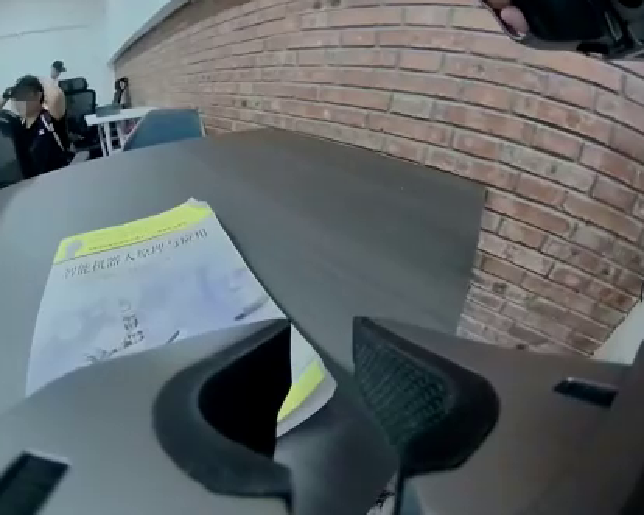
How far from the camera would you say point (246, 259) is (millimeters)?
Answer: 248
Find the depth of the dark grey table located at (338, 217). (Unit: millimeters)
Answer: 331
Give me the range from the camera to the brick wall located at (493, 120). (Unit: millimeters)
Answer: 428
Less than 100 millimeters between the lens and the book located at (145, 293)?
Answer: No.
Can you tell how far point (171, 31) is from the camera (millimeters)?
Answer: 995
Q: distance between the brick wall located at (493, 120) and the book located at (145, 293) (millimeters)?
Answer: 706
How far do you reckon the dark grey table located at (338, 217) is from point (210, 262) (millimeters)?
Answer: 185
